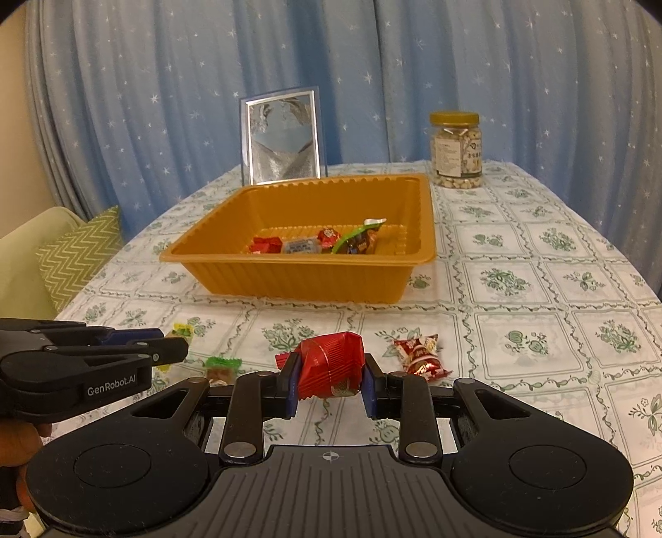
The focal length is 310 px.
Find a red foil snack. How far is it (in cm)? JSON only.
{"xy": [332, 359], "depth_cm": 12.5}
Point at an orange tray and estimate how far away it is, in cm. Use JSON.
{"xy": [290, 210], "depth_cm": 43.7}
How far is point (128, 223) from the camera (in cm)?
108.9
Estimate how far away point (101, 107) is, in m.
0.803
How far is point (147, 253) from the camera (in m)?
0.475
